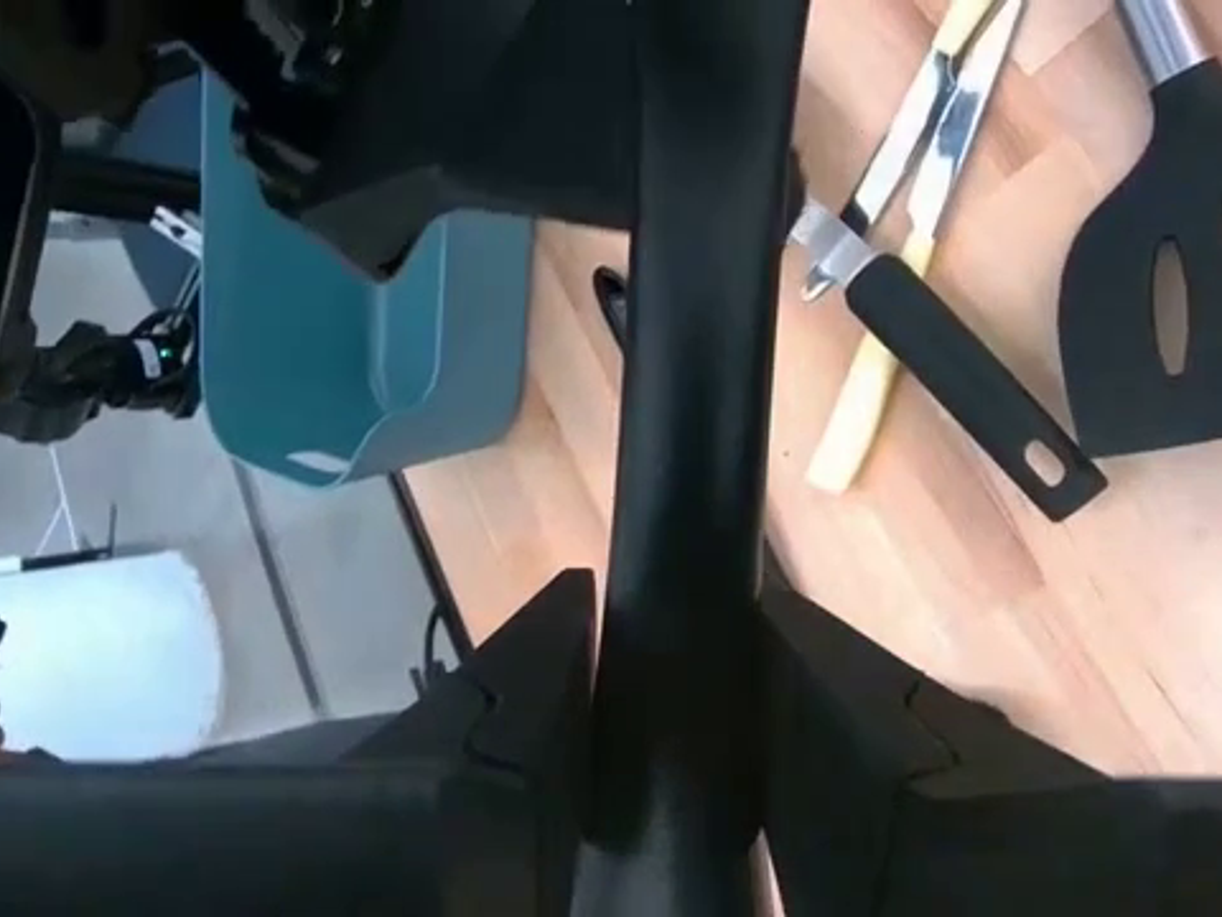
How much jaw opening does the black handle at (x=897, y=306) require, in mm? Format: JSON
=> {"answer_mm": 24}
Could you tell me how long the black handle at (x=897, y=306) is in the real world, in mm? Format: JSON
=> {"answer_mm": 117}
What's the distance to the black handle at (x=897, y=306) from the camera position, in mm? Format: JSON
=> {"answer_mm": 315}
